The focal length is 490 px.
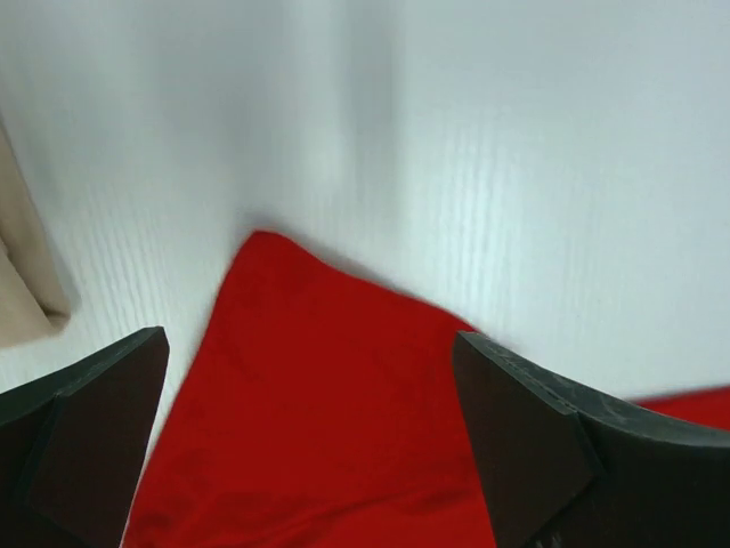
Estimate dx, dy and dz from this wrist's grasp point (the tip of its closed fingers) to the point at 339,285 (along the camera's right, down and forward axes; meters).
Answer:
(0.005, -0.013, 0.090)

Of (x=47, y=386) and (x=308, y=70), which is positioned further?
(x=308, y=70)

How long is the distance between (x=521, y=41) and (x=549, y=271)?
0.357 ft

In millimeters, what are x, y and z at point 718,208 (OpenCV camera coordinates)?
(175, -33, 262)

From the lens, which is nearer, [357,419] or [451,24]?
[451,24]

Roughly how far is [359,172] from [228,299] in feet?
0.279

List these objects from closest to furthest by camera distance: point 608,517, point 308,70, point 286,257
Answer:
point 608,517 → point 308,70 → point 286,257

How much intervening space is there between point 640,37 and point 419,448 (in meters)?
0.225

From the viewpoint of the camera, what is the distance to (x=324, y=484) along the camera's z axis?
276mm

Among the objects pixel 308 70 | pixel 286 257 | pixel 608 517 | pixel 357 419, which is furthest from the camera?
pixel 357 419

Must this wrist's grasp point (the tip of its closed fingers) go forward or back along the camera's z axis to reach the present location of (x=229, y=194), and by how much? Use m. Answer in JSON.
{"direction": "forward", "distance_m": 0.065}

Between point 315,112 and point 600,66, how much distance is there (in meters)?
0.127

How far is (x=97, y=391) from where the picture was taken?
0.314ft

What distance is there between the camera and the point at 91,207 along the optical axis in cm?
20.4

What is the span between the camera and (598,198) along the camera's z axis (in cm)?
24.8

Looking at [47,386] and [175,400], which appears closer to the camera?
[47,386]

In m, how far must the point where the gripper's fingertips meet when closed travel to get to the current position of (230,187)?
0.095

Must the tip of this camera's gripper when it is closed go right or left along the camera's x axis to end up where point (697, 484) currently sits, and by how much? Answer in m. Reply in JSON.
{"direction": "right", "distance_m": 0.055}

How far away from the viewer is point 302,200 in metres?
0.221

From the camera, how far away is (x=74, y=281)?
21.3 cm

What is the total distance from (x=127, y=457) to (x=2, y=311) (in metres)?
0.127

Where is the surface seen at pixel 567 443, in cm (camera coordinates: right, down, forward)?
(3.3, 2.8, 8.5)

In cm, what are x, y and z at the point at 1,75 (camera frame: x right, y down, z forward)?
(-14.4, -7.9, 18.0)

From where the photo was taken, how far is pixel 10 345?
0.206 metres

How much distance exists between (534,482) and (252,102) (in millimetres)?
173

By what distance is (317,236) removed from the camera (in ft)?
0.748

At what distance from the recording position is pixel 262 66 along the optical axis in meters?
0.198
